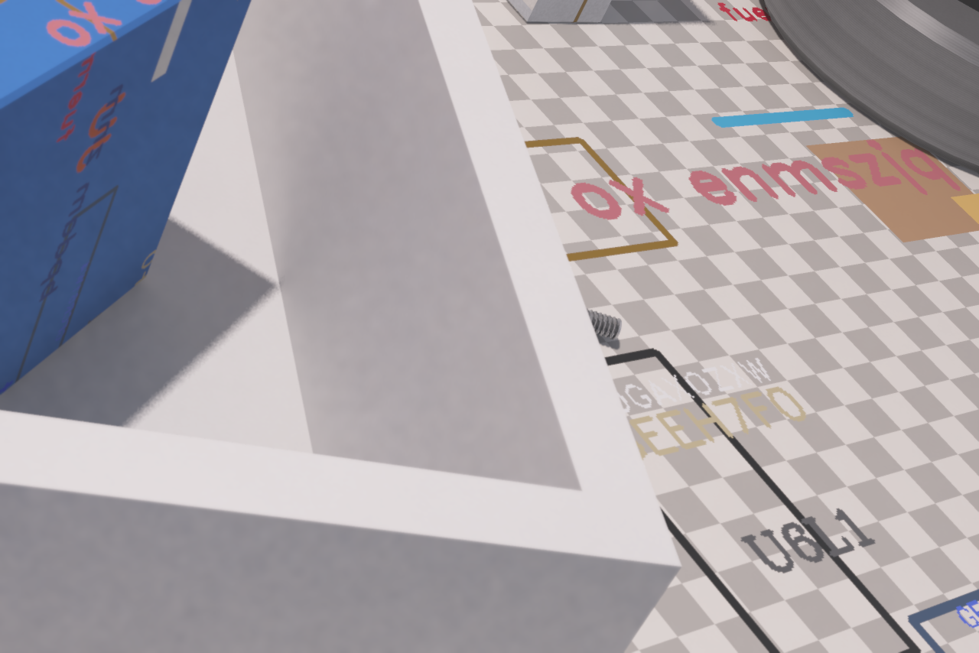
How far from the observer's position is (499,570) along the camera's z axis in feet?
0.77

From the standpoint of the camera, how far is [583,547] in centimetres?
23.7

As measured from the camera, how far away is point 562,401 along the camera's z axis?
25.8 cm

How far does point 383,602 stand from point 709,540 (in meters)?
0.15

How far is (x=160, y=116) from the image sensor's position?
31.4cm

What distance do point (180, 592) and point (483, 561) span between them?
0.121ft

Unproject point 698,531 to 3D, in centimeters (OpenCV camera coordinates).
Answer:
(4.1, 4.0, 37.3)

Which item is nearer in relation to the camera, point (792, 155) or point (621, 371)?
point (621, 371)

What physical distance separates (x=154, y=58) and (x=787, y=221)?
227 millimetres

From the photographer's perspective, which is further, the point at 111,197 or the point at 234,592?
the point at 111,197

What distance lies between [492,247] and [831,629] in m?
0.13

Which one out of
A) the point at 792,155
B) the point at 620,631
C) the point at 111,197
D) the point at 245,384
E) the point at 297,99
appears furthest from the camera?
the point at 792,155

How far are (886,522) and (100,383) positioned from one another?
16.9 cm

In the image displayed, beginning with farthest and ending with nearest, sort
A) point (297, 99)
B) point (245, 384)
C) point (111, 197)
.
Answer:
1. point (297, 99)
2. point (245, 384)
3. point (111, 197)

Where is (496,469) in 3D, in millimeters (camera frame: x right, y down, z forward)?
(1, 20, 270)

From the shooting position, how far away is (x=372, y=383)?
1.049 ft

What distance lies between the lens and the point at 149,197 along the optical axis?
333mm

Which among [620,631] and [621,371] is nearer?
[620,631]

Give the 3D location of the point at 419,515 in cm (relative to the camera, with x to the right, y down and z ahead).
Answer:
(-0.8, 2.3, 22.9)

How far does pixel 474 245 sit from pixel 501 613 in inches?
2.72

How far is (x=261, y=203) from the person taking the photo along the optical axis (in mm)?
392

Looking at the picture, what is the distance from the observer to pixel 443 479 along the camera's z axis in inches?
9.31

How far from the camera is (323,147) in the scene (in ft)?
1.19
